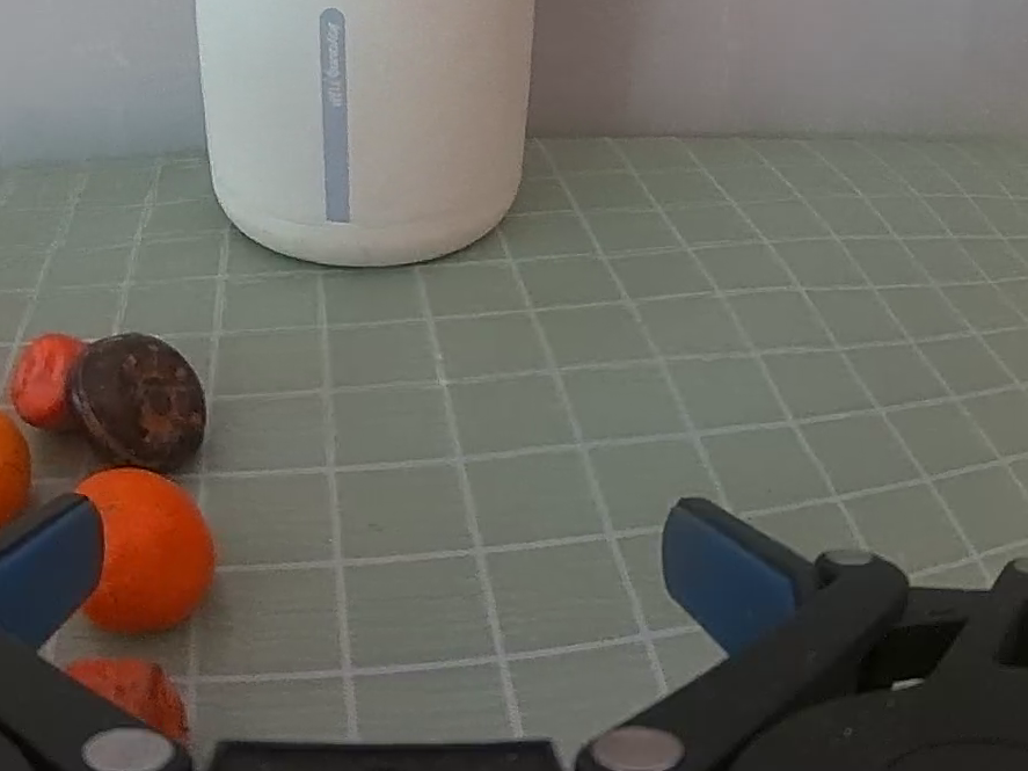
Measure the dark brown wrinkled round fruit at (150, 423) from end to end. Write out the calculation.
True size ≈ 4.1 cm
Endpoints: (108, 338), (173, 470)
Size in the image = √((173 − 108)² + (470 − 338)²) = 147 px
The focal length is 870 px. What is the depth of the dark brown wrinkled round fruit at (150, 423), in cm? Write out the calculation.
Depth = focal length × true size / size in the image = 870 × 4.1 / 147 = 24.3 cm
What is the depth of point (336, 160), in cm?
29.3
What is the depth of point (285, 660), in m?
0.192
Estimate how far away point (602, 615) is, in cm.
20.2
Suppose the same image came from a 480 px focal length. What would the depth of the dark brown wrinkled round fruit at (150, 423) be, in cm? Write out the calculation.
Depth = focal length × true size / size in the image = 480 × 4.1 / 147 = 13.4 cm
